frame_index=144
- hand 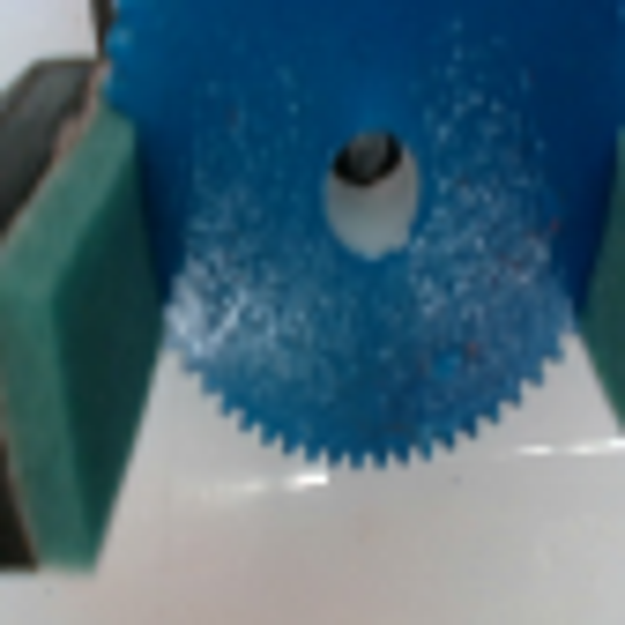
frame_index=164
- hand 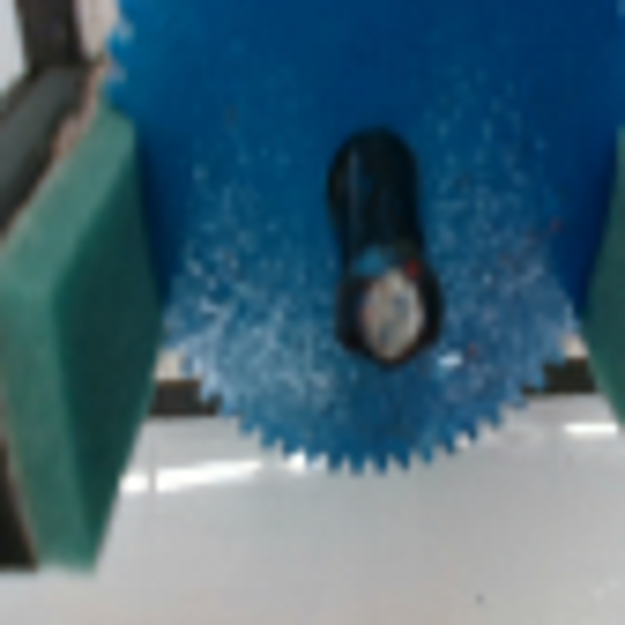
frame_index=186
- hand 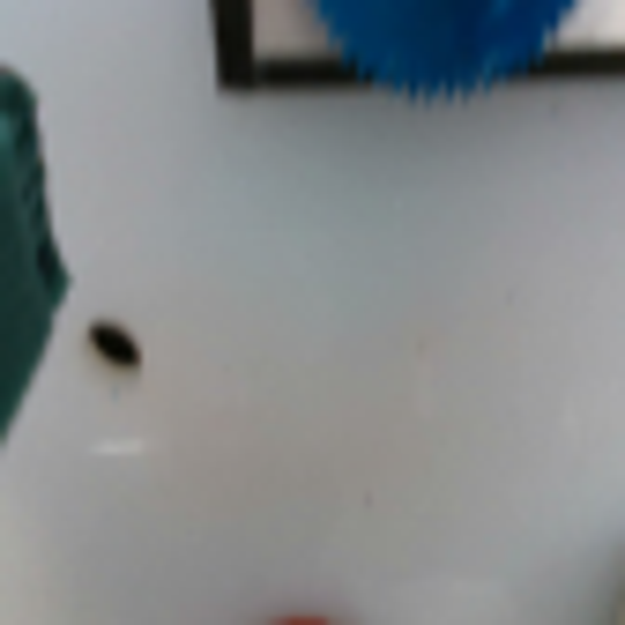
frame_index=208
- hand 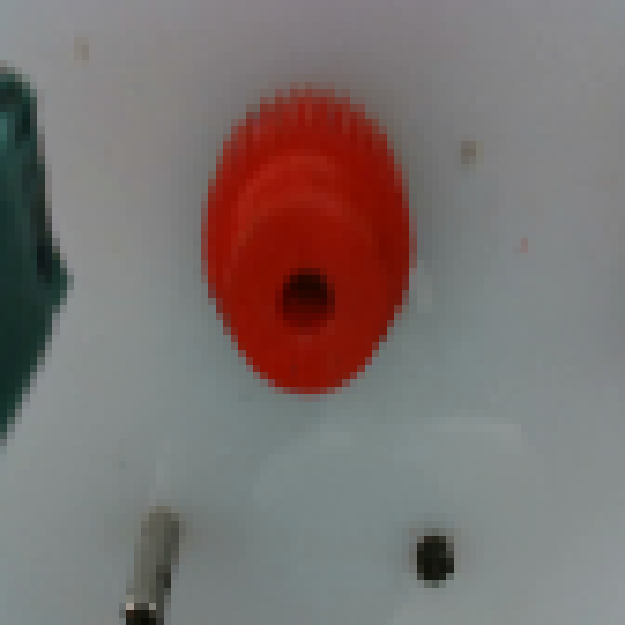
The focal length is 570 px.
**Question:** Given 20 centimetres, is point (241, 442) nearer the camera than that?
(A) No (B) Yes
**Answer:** A

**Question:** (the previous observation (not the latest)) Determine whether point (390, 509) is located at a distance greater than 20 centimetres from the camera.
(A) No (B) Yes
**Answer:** B

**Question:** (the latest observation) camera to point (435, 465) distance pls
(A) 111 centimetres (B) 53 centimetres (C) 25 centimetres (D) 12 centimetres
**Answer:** C

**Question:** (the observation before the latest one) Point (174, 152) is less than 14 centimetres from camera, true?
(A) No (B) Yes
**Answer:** A

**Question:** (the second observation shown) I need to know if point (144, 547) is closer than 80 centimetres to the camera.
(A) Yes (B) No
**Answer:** A

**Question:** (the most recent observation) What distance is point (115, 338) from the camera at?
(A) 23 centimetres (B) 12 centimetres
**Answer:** A

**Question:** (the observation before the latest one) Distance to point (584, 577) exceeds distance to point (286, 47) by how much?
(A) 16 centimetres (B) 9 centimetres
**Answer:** B

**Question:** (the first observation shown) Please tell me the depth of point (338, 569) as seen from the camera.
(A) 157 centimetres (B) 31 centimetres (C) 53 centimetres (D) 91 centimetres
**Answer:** B

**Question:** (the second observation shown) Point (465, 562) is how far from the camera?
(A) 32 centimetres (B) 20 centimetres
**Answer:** A

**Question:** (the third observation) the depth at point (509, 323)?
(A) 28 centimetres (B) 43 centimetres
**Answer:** A

